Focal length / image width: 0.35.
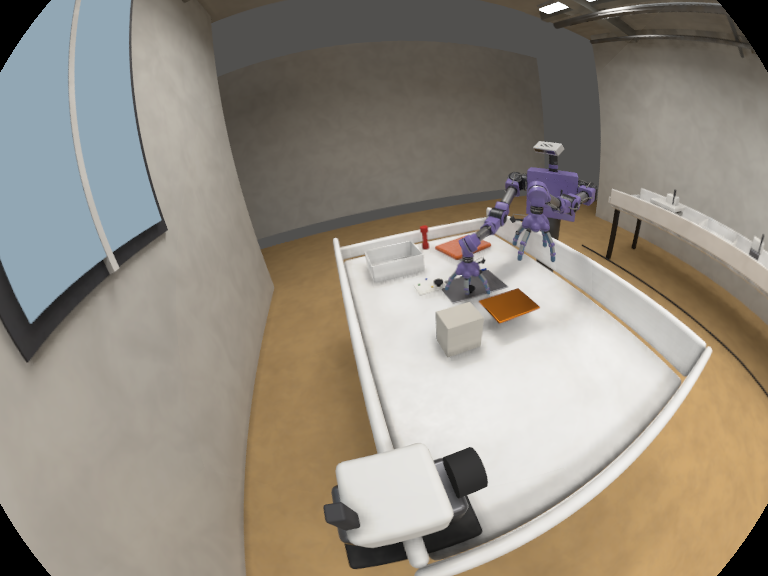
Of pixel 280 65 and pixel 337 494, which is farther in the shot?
pixel 280 65

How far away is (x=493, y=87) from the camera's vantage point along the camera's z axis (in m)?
5.207

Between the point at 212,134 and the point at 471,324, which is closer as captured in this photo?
the point at 471,324

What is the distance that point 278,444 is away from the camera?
156.7 centimetres

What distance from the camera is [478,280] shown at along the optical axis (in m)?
1.488

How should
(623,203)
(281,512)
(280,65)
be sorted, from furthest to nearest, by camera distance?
1. (280,65)
2. (623,203)
3. (281,512)

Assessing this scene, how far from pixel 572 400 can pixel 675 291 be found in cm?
346.7

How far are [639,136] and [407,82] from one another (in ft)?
16.690

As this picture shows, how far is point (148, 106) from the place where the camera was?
0.942m

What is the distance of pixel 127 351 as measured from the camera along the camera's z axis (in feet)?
2.517

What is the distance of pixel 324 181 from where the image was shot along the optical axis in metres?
5.687

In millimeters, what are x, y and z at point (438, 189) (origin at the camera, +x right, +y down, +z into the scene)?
(1398, -2527, 6398)

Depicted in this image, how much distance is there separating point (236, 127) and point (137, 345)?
225.69 inches

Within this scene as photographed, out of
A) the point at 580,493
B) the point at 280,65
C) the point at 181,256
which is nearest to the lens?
the point at 580,493

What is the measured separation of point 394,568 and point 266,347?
2.273m

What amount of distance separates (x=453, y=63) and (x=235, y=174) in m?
5.838

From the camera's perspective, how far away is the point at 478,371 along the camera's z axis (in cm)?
95.8

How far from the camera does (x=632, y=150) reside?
289.1cm

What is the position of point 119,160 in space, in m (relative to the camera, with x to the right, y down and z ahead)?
(-1.306, -0.630, 0.727)

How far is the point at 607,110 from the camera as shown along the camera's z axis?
9.904ft

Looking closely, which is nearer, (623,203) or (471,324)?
(471,324)

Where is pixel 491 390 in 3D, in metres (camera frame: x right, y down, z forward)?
(0.395, 0.376, 0.870)

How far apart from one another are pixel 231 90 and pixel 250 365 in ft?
19.173
